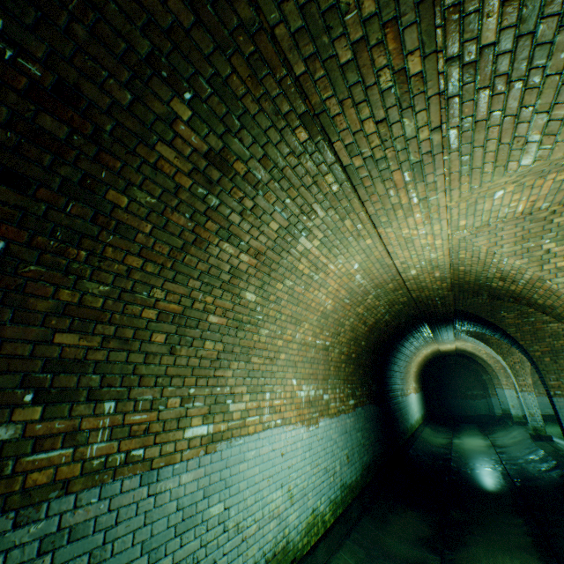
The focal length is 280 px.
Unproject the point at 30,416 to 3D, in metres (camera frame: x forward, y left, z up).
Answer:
(1.73, 1.54, -0.82)

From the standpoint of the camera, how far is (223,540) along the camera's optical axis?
110 inches

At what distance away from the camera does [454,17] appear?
165 cm

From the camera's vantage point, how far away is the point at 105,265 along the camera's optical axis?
205cm

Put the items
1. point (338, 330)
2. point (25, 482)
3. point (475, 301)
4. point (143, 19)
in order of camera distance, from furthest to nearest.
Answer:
point (475, 301)
point (338, 330)
point (25, 482)
point (143, 19)

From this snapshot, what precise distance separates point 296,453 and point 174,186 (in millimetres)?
4090

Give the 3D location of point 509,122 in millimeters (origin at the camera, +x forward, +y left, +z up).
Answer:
(2215, -1789, 1256)

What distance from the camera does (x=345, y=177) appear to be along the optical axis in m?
2.89

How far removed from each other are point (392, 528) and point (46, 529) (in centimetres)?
617

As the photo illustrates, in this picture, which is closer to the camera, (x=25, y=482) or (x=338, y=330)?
(x=25, y=482)

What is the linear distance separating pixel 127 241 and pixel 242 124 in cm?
123

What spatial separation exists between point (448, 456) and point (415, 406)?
4.98 m

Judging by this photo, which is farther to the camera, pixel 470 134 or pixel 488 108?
pixel 470 134

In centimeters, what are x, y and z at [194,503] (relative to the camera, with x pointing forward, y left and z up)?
(261, 81, -205)

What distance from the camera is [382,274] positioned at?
5293 millimetres

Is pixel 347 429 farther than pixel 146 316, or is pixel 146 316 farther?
pixel 347 429

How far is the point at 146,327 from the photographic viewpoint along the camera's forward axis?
240 cm

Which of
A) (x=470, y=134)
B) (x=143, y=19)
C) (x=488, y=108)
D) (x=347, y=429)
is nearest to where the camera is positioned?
(x=143, y=19)

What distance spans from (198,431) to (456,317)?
9.29 meters

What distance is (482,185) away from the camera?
299 centimetres

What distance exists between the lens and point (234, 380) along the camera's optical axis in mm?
3354

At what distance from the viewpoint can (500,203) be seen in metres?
3.46

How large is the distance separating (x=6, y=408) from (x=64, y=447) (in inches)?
17.5
